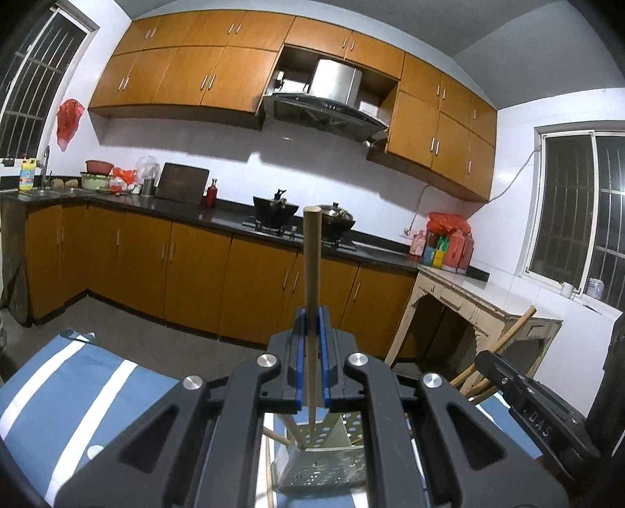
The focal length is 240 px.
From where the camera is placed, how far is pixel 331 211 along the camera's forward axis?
1.54m

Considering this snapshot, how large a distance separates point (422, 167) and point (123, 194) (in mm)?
2296

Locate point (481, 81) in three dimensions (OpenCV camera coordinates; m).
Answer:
(1.564, -1.600, 1.348)

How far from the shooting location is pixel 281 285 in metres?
1.38

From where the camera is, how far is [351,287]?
56.64 inches

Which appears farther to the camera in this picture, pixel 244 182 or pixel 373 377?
pixel 244 182

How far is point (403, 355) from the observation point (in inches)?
64.22

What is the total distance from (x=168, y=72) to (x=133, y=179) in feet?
3.04

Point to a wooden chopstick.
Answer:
[313,274]

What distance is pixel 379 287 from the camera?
1462 millimetres

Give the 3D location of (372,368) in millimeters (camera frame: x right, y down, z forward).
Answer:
(20, 38, 72)

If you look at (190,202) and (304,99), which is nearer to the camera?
(304,99)

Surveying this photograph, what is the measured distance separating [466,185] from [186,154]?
2.29 m

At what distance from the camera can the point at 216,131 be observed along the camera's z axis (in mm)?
1630

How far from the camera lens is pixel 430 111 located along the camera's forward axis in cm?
144.5

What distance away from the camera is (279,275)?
1.36 metres

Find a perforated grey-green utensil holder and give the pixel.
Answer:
[324,465]

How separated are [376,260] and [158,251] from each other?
1.32m

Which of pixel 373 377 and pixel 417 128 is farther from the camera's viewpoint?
pixel 417 128
